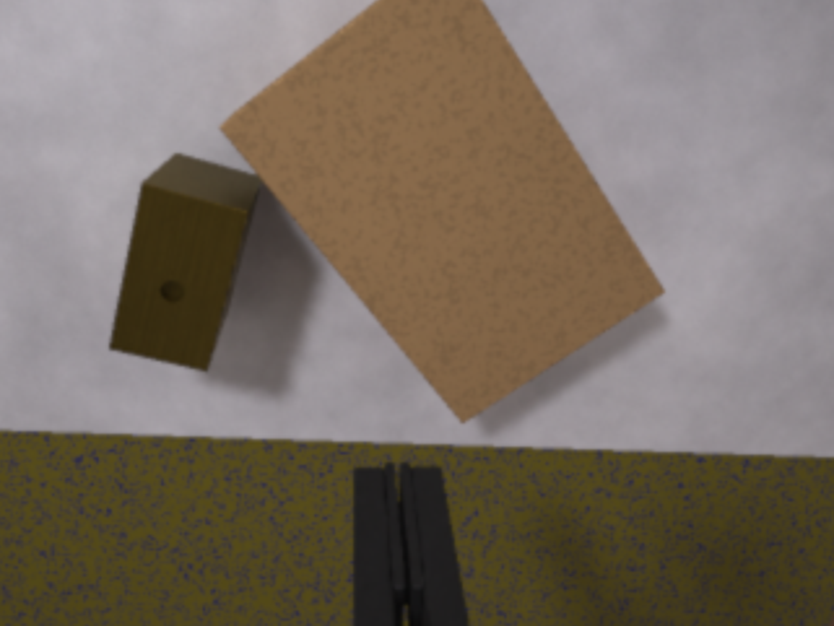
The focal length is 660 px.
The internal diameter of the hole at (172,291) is 0.9cm.
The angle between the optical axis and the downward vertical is 26 deg.
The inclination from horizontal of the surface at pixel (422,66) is 0 deg.
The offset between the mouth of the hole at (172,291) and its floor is 0.5cm.
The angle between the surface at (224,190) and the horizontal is 90 deg.
